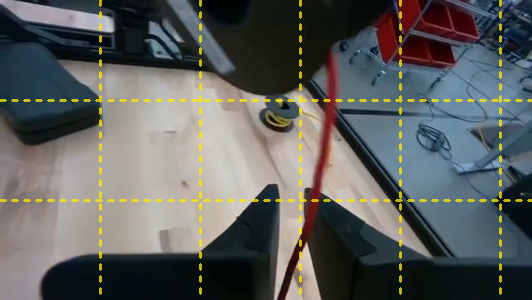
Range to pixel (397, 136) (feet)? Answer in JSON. {"estimate_ft": 7.4}
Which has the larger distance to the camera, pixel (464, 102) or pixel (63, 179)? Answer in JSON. {"estimate": "pixel (464, 102)"}
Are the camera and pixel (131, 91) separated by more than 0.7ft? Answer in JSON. {"estimate": true}
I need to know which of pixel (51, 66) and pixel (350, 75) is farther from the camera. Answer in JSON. {"estimate": "pixel (350, 75)"}
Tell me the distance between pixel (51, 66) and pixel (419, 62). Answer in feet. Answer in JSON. {"estimate_ft": 10.9}
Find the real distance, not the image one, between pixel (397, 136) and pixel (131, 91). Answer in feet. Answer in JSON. {"estimate_ft": 7.4}
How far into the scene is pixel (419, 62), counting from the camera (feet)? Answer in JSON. {"estimate_ft": 9.6}
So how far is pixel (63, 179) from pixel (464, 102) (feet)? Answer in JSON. {"estimate_ft": 13.9}
